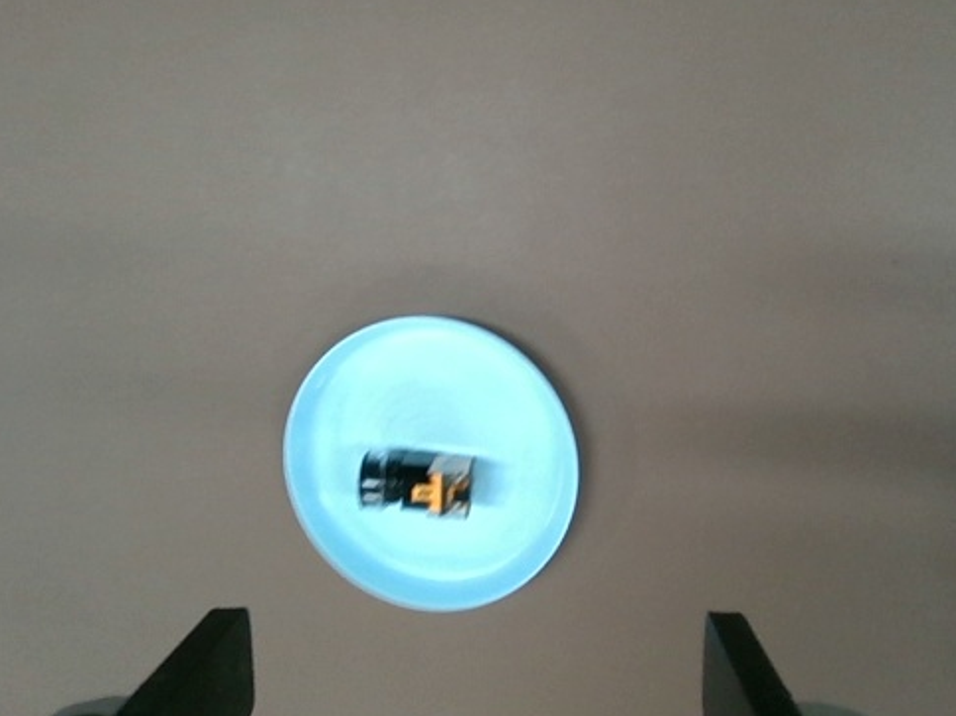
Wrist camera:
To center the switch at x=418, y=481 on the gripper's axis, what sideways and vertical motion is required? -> Move the gripper 0.054 metres left and 0.032 metres down.
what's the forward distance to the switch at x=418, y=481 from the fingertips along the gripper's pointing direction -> About 0.286 metres, forward only.
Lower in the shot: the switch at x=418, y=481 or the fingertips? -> The fingertips are lower in the shot.
